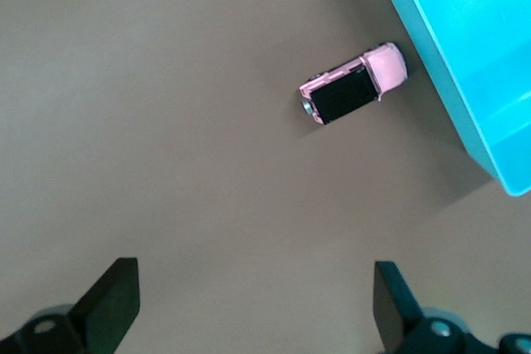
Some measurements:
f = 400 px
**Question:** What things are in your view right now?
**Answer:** A pink and black toy vehicle, part of a blue plastic container, and my two dark gripper fingers.

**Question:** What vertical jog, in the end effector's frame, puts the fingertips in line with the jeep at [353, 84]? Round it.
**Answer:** The jeep at [353, 84] is 0.07 m up.

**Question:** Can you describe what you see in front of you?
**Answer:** I see a plain, greyish surface with a small pink and black toy vehicle lying on it. Part of a bright blue plastic container is visible in the top right corner, casting a shadow near the toy. The two dark fingers of my gripper show at the bottom left and bottom right.

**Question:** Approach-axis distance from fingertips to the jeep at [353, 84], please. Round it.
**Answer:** That'd be 0.30 m.

